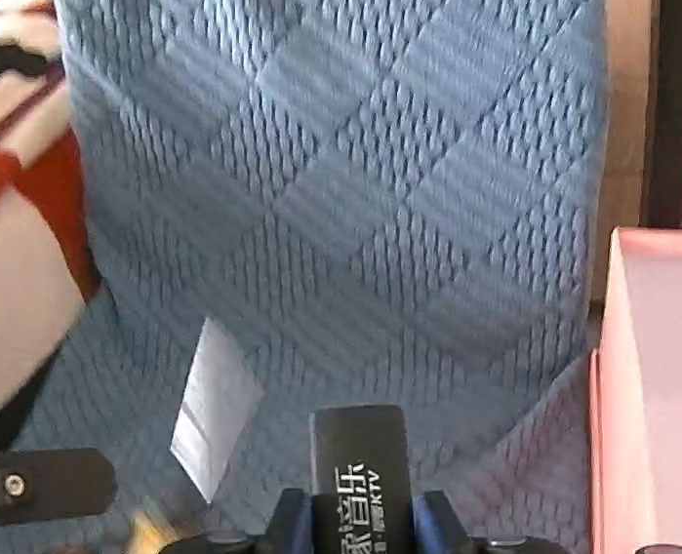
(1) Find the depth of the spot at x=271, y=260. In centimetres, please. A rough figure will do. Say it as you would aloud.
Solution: Forty-six centimetres.
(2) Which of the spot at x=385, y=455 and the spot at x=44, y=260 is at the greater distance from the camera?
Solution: The spot at x=44, y=260.
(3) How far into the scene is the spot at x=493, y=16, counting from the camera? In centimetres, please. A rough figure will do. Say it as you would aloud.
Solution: Thirty-five centimetres.
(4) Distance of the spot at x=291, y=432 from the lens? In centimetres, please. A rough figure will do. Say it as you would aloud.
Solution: Forty-three centimetres.
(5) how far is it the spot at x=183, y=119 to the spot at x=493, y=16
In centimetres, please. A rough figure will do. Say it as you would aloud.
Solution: Nineteen centimetres.
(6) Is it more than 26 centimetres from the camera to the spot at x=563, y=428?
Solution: Yes.
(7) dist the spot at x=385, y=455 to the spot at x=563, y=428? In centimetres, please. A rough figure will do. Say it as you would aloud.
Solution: Thirty centimetres.
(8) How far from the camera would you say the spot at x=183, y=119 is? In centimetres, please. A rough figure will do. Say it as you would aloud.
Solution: Forty-three centimetres.
